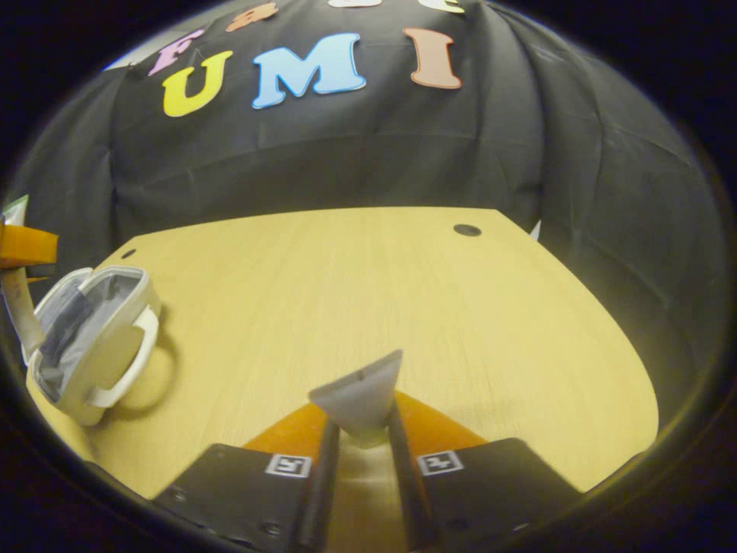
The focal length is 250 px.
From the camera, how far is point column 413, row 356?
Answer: 21.4 cm.
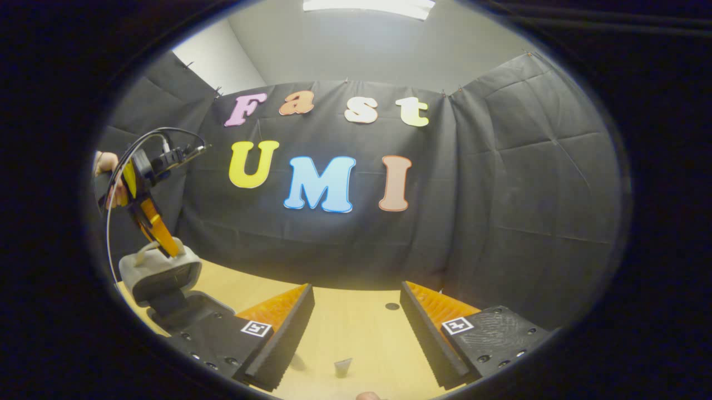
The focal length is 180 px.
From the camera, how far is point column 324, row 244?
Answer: 81.0 cm.
